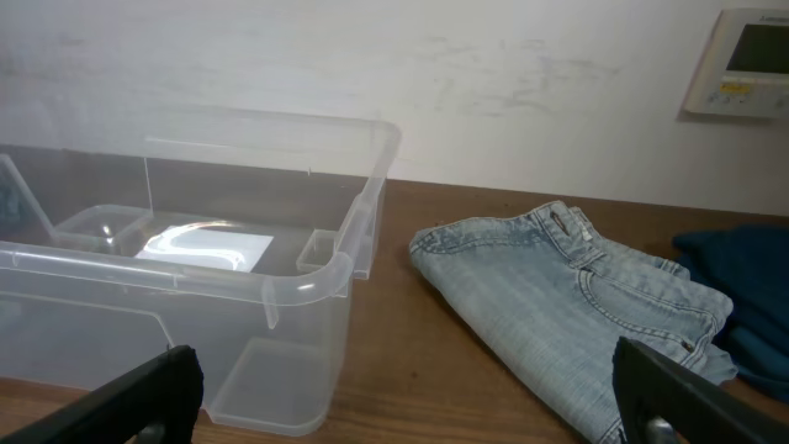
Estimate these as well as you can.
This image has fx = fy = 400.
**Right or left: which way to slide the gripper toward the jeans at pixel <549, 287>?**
Pretty sure it's right.

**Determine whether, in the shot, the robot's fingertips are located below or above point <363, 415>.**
The robot's fingertips appear above point <363, 415> in the shot.

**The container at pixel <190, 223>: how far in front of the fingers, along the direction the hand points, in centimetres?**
35.5 centimetres.

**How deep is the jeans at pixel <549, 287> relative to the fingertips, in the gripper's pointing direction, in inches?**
Looks like 8.9 inches.

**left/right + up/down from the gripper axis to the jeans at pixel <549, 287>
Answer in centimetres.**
In gripper coordinates, pointing the fingers straight at the jeans at pixel <549, 287> calls for a shift of 13.9 centimetres right and 13.0 centimetres down.

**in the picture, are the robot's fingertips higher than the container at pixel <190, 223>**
No.

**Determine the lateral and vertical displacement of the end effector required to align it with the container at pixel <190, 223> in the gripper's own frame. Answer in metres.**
Move the gripper 0.241 metres left and 0.128 metres down.

